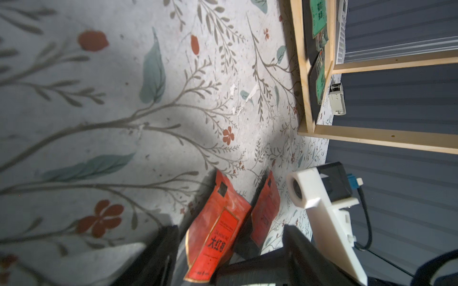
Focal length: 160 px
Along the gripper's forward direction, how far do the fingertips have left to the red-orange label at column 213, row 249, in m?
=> 0.014 m
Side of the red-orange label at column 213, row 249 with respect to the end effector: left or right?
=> Left
